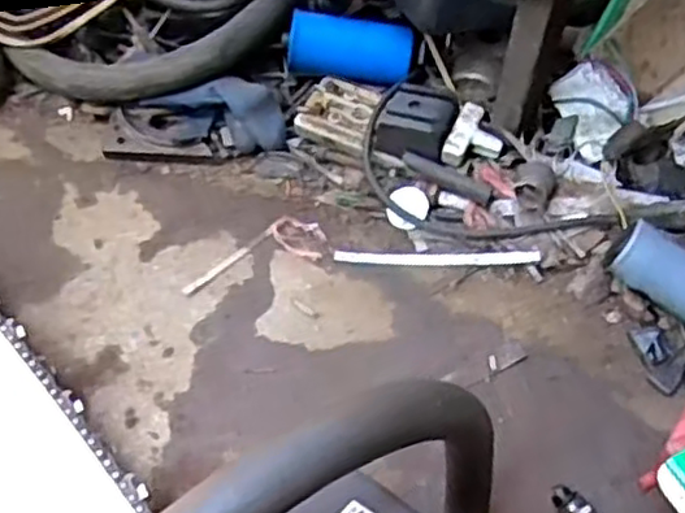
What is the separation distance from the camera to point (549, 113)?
613 millimetres

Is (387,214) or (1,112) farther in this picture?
(1,112)

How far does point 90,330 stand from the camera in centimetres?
55.7

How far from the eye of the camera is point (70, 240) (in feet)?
1.941

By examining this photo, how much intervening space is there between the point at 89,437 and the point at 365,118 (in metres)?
0.301

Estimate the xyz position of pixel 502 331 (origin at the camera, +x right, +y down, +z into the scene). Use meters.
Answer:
(0.108, 0.051, 0.557)

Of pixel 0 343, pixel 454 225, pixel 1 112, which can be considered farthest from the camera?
pixel 1 112

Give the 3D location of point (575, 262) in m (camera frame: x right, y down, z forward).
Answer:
(0.161, 0.005, 0.571)

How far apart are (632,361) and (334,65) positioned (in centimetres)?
30.4

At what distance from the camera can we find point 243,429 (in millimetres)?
522

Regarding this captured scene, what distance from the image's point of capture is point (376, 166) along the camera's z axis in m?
0.610

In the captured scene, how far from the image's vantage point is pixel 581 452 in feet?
1.699

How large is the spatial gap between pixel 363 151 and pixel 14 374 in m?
0.280

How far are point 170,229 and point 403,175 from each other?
0.174 m

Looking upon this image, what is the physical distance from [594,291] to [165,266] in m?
0.299

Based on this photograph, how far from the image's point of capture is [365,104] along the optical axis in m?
0.628

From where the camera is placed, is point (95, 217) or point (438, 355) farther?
point (95, 217)

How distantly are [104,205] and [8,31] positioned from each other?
0.171m

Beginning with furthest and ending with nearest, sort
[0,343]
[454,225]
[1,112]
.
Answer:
[1,112] → [454,225] → [0,343]

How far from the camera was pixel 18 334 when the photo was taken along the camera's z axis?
0.525m

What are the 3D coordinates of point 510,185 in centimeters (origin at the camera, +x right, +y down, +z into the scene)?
(11.9, -5.1, 58.7)

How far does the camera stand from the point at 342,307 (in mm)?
566

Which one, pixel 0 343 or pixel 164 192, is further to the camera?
pixel 164 192
